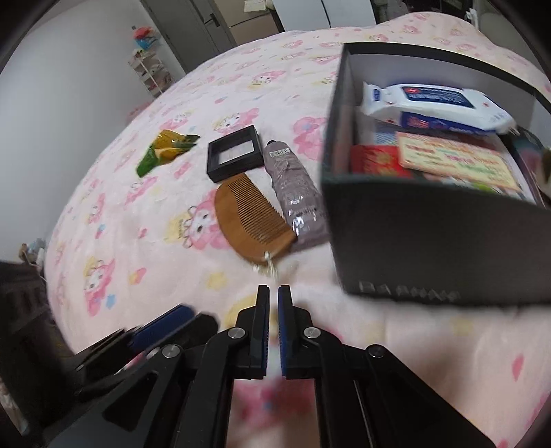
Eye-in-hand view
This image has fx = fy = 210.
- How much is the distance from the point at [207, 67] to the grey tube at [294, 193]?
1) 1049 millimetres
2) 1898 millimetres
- 1) 1049 millimetres
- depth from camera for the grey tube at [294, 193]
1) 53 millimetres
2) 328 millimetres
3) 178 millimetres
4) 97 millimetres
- 3) 178 millimetres
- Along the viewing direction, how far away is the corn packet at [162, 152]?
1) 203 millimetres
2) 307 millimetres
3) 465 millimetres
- 2) 307 millimetres
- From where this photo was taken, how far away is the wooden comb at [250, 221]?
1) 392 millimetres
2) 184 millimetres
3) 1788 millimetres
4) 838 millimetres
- 2) 184 millimetres
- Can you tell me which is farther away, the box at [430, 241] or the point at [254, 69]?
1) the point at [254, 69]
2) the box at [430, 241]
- 1) the point at [254, 69]
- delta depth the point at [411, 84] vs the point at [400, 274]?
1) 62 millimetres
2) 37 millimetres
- 1) 62 millimetres
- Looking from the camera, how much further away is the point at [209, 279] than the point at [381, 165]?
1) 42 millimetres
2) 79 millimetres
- 1) 42 millimetres
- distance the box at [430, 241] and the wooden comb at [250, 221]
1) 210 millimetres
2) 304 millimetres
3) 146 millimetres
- 3) 146 millimetres
